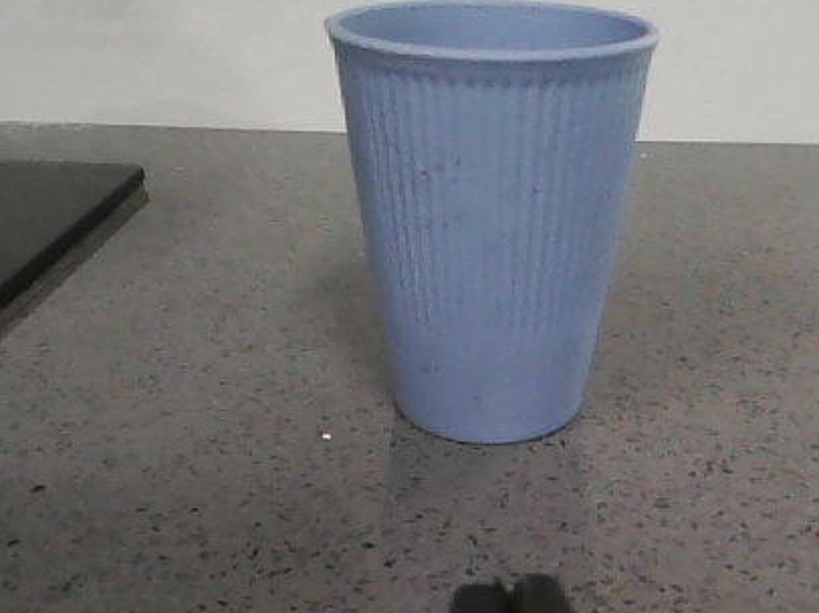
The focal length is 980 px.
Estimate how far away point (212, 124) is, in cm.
56.0
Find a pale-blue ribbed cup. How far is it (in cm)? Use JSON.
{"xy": [491, 226], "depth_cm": 23.5}
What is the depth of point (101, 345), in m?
0.323
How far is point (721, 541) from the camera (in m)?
0.240
